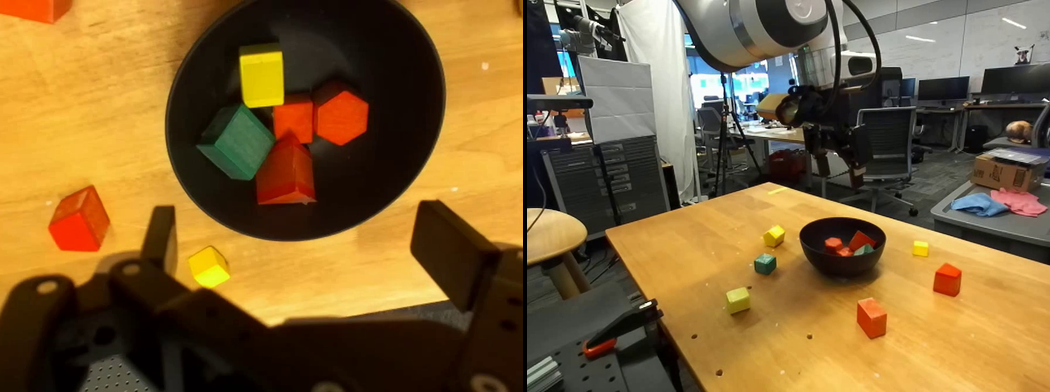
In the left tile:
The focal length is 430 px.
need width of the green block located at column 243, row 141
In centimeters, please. 4.6 centimeters.
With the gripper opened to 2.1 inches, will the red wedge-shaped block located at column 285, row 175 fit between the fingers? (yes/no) Yes.
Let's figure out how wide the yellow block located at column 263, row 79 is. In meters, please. 0.028 meters.
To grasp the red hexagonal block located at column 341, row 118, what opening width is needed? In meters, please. 0.037 meters.
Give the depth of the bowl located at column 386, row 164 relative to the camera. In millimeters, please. 305 millimeters.
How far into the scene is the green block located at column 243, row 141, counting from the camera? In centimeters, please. 29.4 centimeters.
